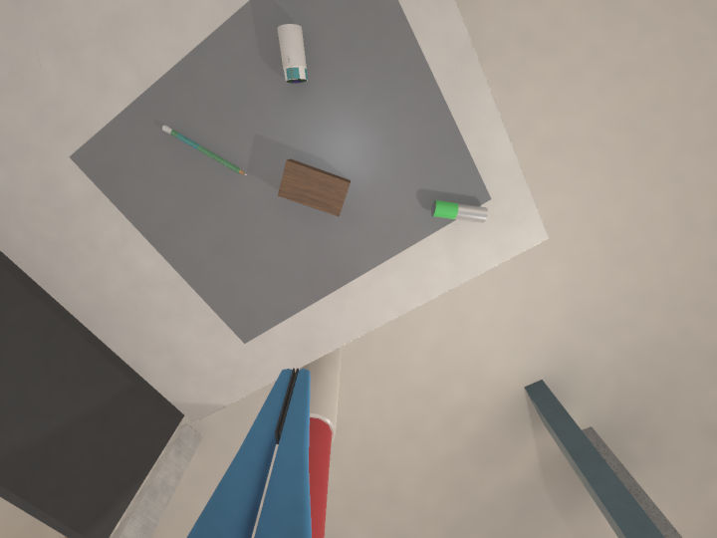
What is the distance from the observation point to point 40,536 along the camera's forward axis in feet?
5.761

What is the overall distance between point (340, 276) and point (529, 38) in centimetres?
93.3

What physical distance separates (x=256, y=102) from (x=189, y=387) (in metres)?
0.471

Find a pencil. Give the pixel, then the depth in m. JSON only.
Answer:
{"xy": [202, 149], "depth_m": 0.390}

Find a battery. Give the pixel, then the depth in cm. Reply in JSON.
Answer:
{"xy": [459, 211], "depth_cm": 40.8}

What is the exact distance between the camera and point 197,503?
165.6 cm

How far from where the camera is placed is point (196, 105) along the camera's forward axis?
37.7 centimetres

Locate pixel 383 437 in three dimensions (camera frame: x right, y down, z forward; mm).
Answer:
(120, 799, 1479)

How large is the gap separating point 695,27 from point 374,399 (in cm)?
160.8

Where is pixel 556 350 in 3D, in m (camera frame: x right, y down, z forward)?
(0.817, 0.336, 1.293)

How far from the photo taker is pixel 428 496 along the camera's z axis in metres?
1.647

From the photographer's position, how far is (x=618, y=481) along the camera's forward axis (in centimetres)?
94.7

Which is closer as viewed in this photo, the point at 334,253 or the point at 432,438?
the point at 334,253

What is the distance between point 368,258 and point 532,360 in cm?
118.4

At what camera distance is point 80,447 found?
1.559ft

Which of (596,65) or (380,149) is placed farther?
(596,65)

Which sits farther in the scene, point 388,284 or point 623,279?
point 623,279

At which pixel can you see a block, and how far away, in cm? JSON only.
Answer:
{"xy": [313, 187], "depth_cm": 38.8}

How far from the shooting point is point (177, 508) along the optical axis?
1.670 meters

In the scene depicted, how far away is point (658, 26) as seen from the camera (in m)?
0.873
